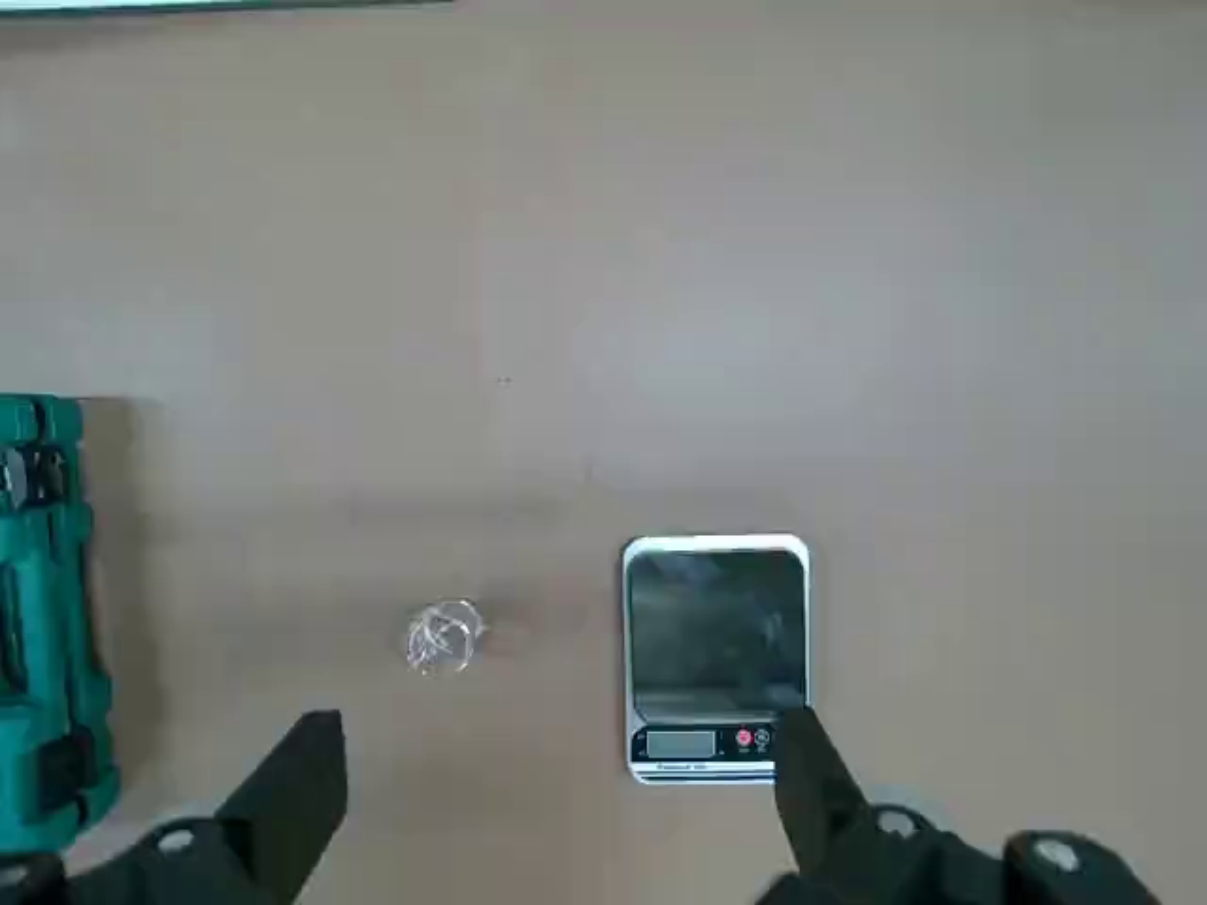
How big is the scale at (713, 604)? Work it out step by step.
True span ≈ 20.3 cm
Edges: (715, 536), (715, 783)
Apparent span = 783 − 536 = 247 px
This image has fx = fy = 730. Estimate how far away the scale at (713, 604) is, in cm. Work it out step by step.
Depth = focal length × true span / apparent span = 730 × 20.3 / 247 = 60.0 cm
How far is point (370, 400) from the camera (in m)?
0.59
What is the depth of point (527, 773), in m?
0.61
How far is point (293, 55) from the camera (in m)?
0.58
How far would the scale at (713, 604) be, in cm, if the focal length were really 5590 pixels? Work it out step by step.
Depth = focal length × true span / apparent span = 5590 × 20.3 / 247 = 459.4 cm
